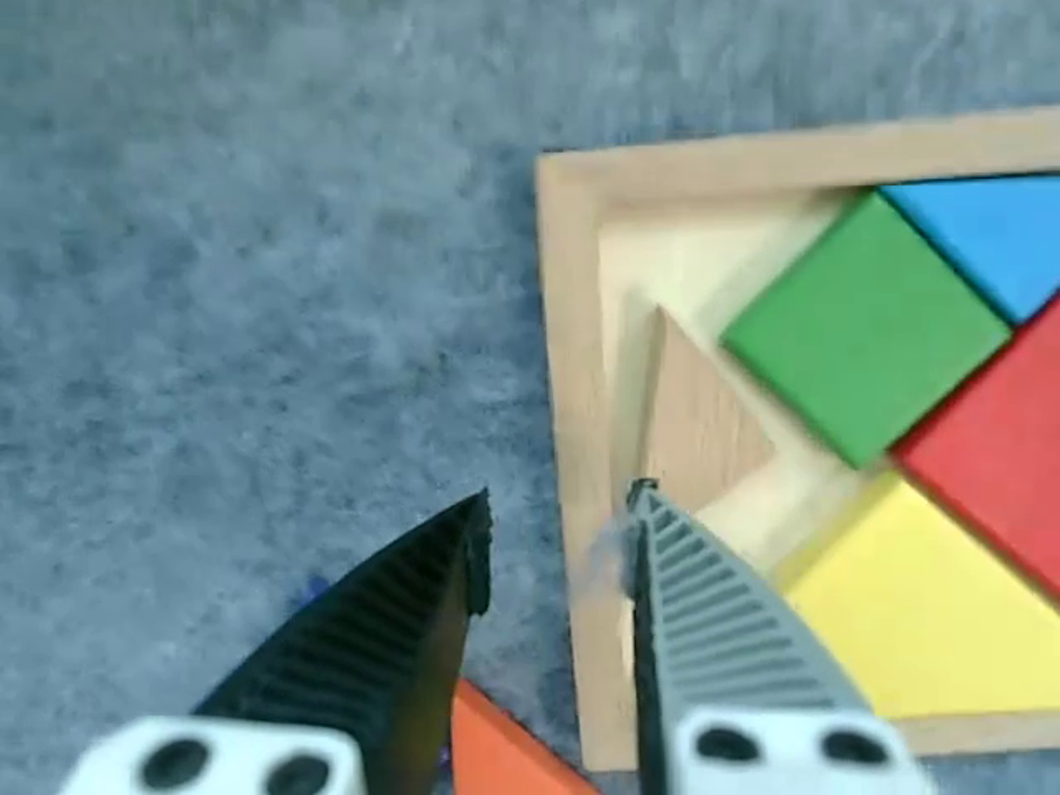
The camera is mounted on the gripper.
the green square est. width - 0.034 metres
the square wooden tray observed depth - 0.136 metres
